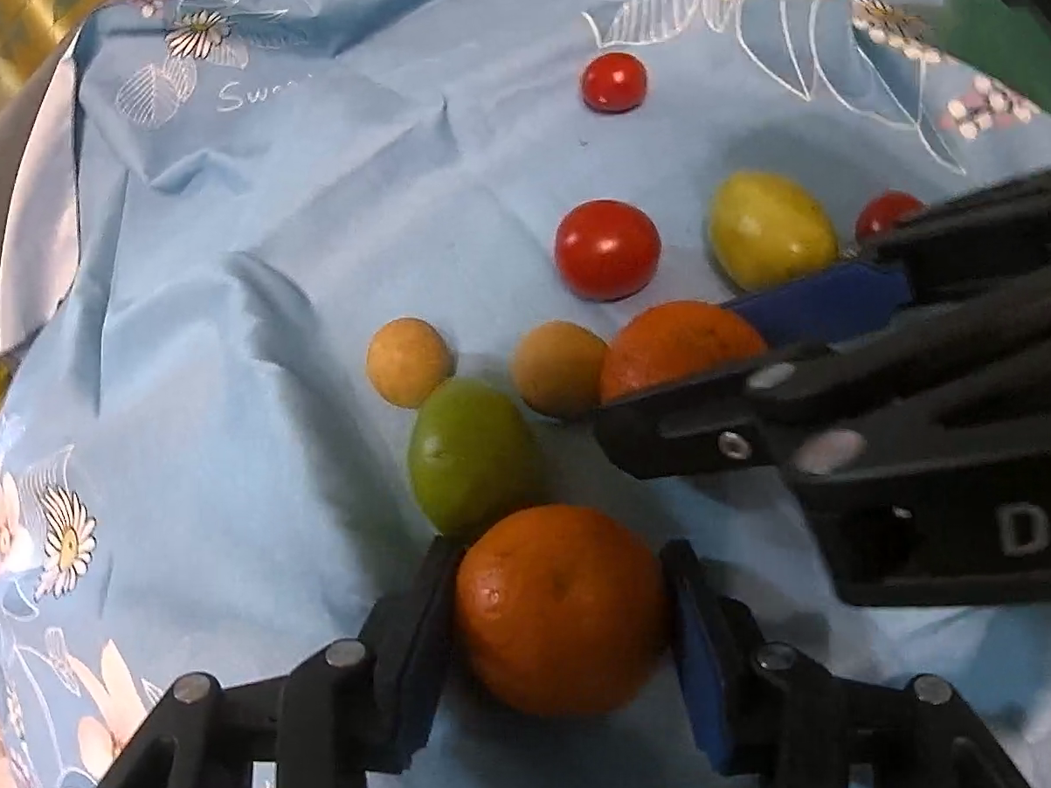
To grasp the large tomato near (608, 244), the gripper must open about 1.2 inches.
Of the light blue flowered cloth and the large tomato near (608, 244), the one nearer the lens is the large tomato.
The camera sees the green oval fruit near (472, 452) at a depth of 4.6 inches.
